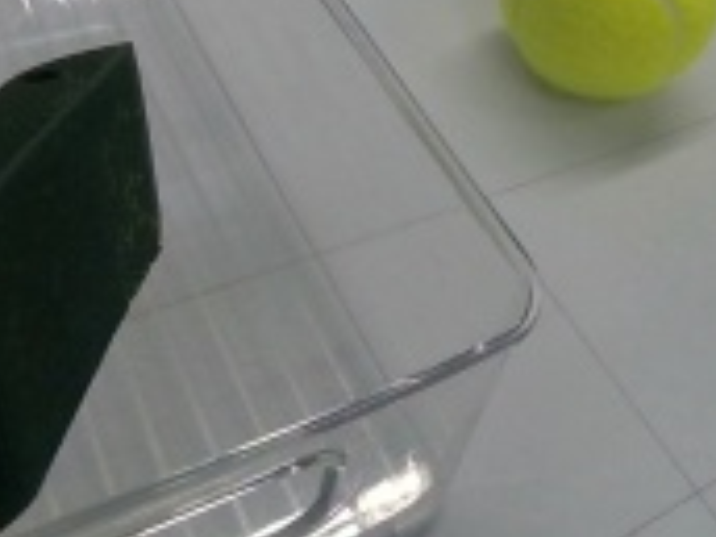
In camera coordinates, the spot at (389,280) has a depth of 0.201 m.
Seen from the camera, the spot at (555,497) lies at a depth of 0.197 m.
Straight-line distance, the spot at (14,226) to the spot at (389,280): 0.129 m.
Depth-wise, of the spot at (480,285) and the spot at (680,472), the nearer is the spot at (480,285).
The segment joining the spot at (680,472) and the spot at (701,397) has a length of 0.021 m.
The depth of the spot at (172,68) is 0.261 m.
